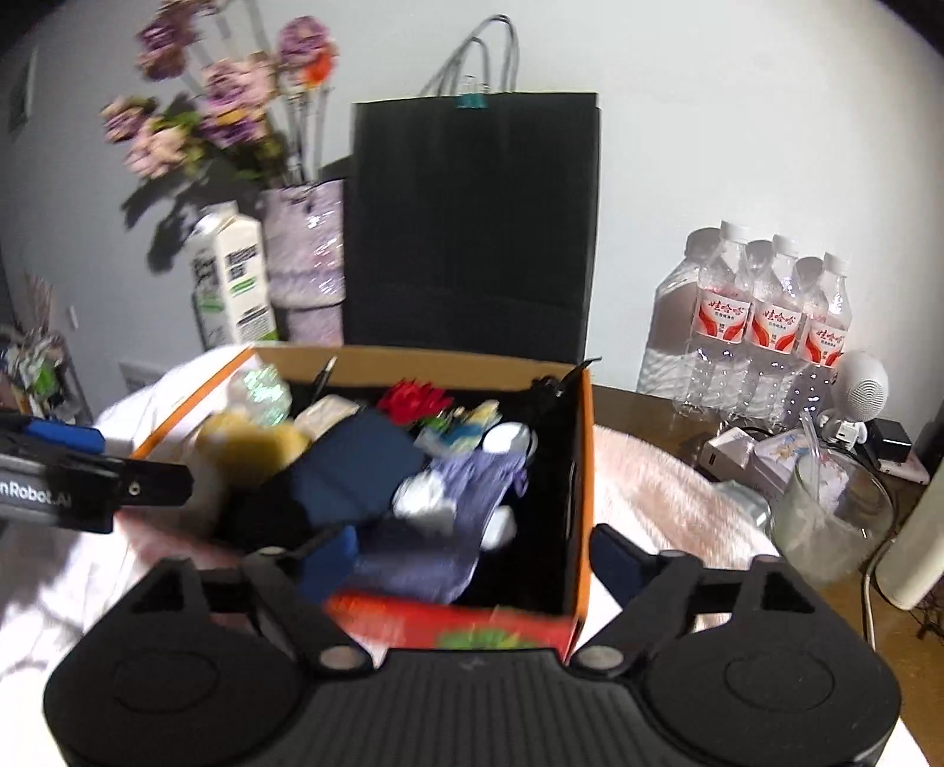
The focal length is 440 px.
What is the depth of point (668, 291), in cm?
43.9
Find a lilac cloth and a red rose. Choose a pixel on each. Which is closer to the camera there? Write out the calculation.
Lilac cloth: pixel (401, 560), depth ≈ 23.2 cm
Red rose: pixel (407, 400), depth ≈ 32.8 cm
Depths: 23.2 < 32.8
Closer: lilac cloth
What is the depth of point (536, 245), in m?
0.361
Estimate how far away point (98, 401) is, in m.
1.176
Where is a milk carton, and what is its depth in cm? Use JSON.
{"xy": [224, 246], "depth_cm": 41.9}
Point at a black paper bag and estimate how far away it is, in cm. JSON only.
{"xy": [470, 211], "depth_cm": 37.1}
